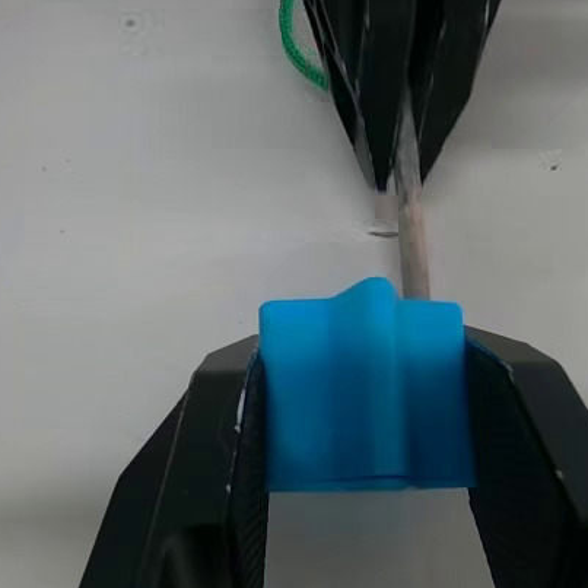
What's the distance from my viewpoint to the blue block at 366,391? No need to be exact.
Its depth is about 8 centimetres.

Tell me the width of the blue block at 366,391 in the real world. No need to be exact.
About 3 centimetres, judging by the image.

